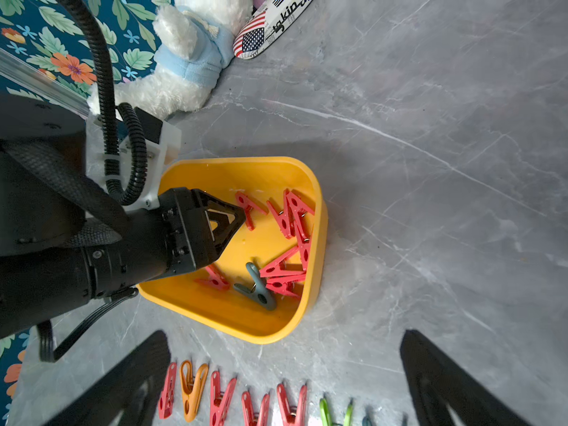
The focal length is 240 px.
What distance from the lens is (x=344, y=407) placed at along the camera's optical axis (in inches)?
8.92

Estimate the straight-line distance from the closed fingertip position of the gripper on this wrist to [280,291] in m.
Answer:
0.17

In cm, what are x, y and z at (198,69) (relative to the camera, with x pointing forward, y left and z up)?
(35.3, 12.9, 20.2)

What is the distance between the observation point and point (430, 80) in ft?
0.85

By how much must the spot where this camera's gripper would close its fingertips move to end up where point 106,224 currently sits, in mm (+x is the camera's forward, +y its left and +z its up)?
(30, 95, 43)

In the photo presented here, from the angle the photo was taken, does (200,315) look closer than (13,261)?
No

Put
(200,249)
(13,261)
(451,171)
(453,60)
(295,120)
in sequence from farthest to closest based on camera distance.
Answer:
(295,120)
(453,60)
(451,171)
(200,249)
(13,261)

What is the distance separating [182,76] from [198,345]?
1.168 feet

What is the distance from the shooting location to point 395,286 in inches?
9.09

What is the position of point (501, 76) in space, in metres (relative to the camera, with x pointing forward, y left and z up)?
(0.232, -0.210, 0.124)

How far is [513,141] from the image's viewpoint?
0.22m

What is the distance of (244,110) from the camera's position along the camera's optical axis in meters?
0.37

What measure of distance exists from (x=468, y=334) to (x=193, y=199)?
24.8cm

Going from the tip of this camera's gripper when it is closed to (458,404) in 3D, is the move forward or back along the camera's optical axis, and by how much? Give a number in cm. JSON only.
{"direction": "back", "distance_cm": 3.3}

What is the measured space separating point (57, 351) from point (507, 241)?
36.0 cm

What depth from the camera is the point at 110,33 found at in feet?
1.55

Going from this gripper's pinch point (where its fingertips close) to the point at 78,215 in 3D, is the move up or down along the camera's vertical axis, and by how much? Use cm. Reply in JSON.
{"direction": "up", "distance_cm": 4.7}

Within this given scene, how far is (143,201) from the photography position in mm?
205

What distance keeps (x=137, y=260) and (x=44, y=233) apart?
61 mm

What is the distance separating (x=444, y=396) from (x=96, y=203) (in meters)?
0.15

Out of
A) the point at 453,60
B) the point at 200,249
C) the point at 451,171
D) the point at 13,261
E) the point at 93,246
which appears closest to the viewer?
the point at 13,261

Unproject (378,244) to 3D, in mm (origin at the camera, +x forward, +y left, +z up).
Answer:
(246, -96, -29)

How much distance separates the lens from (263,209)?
310 millimetres

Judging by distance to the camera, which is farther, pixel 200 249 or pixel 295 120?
pixel 295 120

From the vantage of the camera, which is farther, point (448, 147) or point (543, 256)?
point (448, 147)

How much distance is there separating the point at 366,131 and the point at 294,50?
17.8cm

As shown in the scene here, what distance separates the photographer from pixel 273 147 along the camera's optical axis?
1.090 feet
